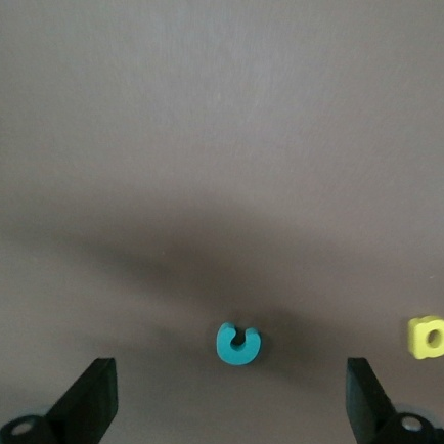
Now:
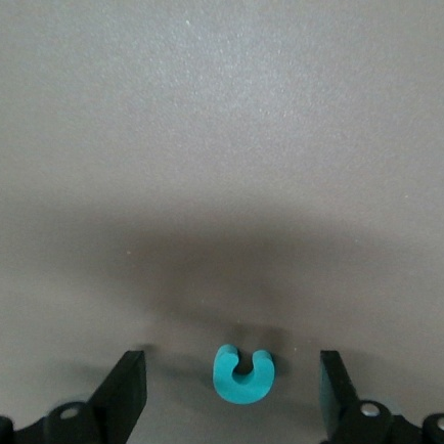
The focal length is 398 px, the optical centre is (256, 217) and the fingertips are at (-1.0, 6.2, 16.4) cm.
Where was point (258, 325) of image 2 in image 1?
[251, 309]
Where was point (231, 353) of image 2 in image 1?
[230, 328]
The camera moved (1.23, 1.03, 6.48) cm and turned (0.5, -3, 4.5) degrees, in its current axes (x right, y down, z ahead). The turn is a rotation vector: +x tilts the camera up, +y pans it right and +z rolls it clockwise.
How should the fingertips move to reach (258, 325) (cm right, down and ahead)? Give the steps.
Same point in image 1: (251, 309)
Lens distortion: small
Without the rotation = (251, 309) rotated by (-0.5, 3, -4.5) degrees = (279, 312)
Parallax in x = 279 - 258 = 21 px
Pixels from centre = 279 - 256 = 23 px
Depth = (focal length * move right - pixels from centre * move ahead) / parallax = (398 * 1.23 - 23 * 6.48) / 21 = (489.54 - 149.04) / 21 = 340.5 / 21 = 16.2 cm
Right of the camera = (x - centre x) * depth / focal length = (258 - 256) * 16.2 / 398 = 0.1 cm
Down from the camera = (y - centre y) * depth / focal length = (325 - 217) * 16.2 / 398 = 4.4 cm
From the fingertips = (right, down, depth) - fingertips = (0.1, 4.4, 16.2) - (-1.0, 6.2, 16.4) = (1.1, -1.8, -0.2) cm
Would the fingertips close on that exact spot? maybe
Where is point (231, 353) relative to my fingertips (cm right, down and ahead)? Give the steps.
Same point in image 1: (230, 328)
Lens distortion: small
Without the rotation = (230, 328) rotated by (-0.5, 3, -4.5) degrees = (260, 332)
Parallax in x = 260 - 231 = 29 px
Pixels from centre = 260 - 256 = 4 px
Depth = (focal length * move right - pixels from centre * move ahead) / parallax = (398 * 1.23 - 4 * 6.48) / 29 = (489.54 - 25.92) / 29 = 463.62 / 29 = 16.0 cm
Right of the camera = (x - centre x) * depth / focal length = (231 - 256) * 16.0 / 398 = -1.0 cm
Down from the camera = (y - centre y) * depth / focal length = (353 - 217) * 16.0 / 398 = 5.5 cm
From the fingertips = (right, down, depth) - fingertips = (-1.0, 5.5, 16.0) - (-1.0, 6.2, 16.4) = (0.0, -0.7, -0.4) cm
Would the fingertips close on that exact spot? yes
